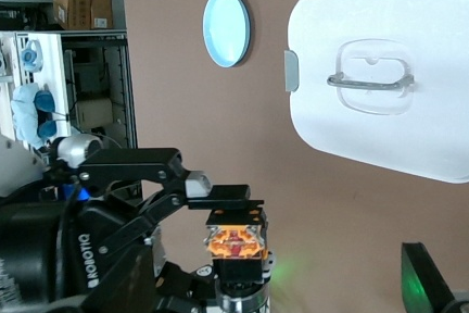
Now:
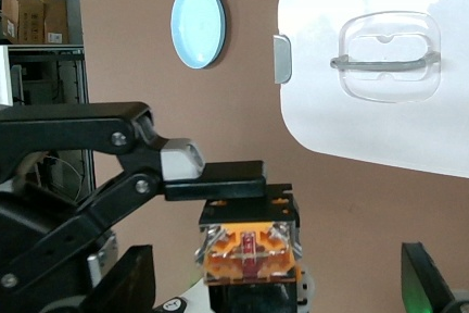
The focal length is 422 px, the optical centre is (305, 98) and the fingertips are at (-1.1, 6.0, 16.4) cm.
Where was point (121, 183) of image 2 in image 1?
[163, 198]
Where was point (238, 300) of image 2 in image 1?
[228, 268]
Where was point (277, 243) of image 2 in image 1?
[250, 237]
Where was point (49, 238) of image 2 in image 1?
[124, 228]
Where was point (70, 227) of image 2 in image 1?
[135, 223]
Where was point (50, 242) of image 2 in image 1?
[125, 231]
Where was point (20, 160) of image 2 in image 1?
[108, 184]
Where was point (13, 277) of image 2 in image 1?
[105, 248]
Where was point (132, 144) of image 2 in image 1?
[169, 177]
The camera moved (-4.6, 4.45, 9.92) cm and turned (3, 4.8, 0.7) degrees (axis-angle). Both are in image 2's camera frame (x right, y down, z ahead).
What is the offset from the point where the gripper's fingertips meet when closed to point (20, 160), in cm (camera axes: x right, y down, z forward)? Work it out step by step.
Same point in image 1: (108, 184)
Lens distortion: small
With the camera's turn undone = (108, 184) rotated by (-3, -4.8, -0.7) degrees = (61, 214)
Disparity in y = 214 − 160 = 54 px
Pixels from centre = 214 − 98 = 116 px
Depth = (focal length × move down − pixels from centre × move ahead) ÷ disparity = (422 × 4.45 − 116 × 9.92) ÷ 54 = (1877.9 − 1150.72) ÷ 54 = 727.18 ÷ 54 = 13.5 cm
Right of the camera ≈ -9.3 cm
Down from the camera ≈ 2.0 cm
Offset = (right, down, depth) − fingertips = (-9.3, 2.0, 13.5) − (-1.1, 6.0, 16.4) = (-8.2, -4.0, -2.9) cm
Between the fingers? no
